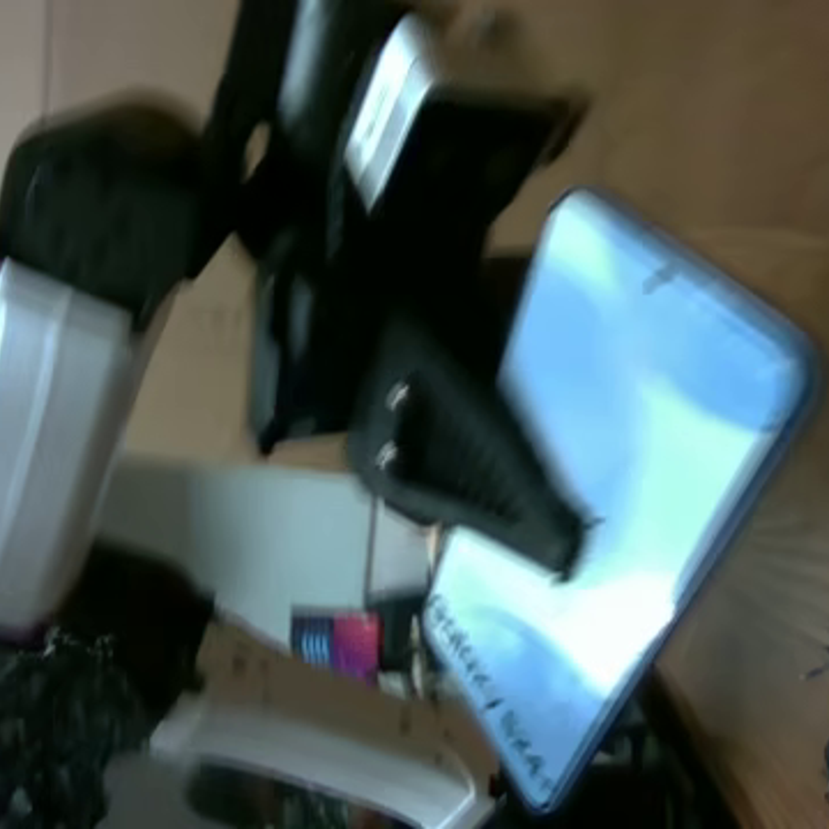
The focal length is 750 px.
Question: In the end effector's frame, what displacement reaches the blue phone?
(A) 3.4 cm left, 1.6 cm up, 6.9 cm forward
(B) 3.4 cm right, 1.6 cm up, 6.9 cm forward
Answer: (B)

